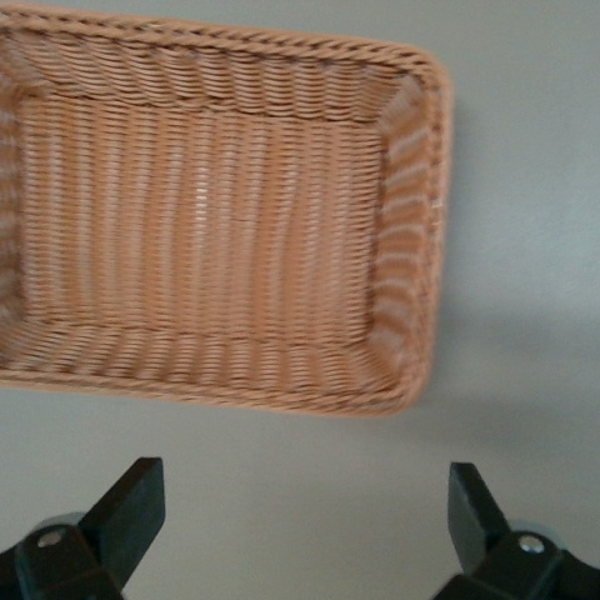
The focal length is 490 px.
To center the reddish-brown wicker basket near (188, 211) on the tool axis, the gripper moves 10.4 centimeters to the left and 11.5 centimeters up.
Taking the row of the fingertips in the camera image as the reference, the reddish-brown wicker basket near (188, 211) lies above it.
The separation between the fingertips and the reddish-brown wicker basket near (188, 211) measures 26.7 centimeters.
